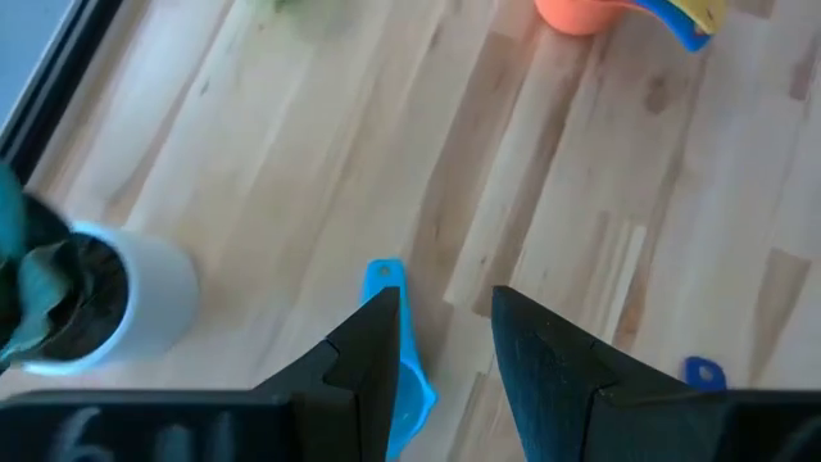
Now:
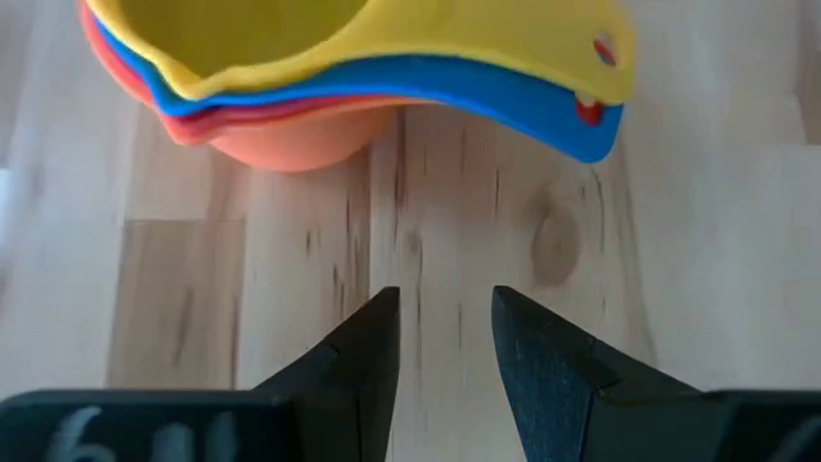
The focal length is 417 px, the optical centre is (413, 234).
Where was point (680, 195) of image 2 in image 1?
[720, 99]
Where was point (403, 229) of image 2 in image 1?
[598, 72]
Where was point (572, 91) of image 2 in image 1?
[693, 21]
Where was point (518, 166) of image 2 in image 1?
[654, 65]
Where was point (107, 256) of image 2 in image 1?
[477, 43]
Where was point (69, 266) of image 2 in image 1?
[462, 42]
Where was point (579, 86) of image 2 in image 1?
[696, 20]
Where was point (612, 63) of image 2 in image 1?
[711, 20]
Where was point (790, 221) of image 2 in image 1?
[765, 126]
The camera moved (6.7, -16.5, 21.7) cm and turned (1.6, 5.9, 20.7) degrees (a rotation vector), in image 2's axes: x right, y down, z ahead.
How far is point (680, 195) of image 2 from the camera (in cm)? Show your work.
In image 1: (720, 99)
Lens distortion: small
Without the rotation = (720, 99) rotated by (-1.6, -5.9, -20.7) degrees = (597, 34)
Parallax in y = 34 − 195 = -161 px
Pixels from centre = 34 − 234 = -200 px
Depth = (focal length × move down − pixels from centre × move ahead) / parallax = (417 × (-16.5) − (-200) × 21.7) / (-161) = (-6880.5 − (-4340)) / (-161) = -2540.5 / (-161) = 15.8 cm
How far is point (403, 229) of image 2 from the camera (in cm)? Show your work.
In image 1: (598, 72)
Lens distortion: small
Without the rotation = (598, 72) rotated by (-1.6, -5.9, -20.7) degrees = (485, 45)
Parallax in y = 45 − 229 = -184 px
Pixels from centre = 45 − 234 = -189 px
Depth = (focal length × move down − pixels from centre × move ahead) / parallax = (417 × (-16.5) − (-189) × 21.7) / (-184) = (-6880.5 − (-4101.3)) / (-184) = -2779.2 / (-184) = 15.1 cm
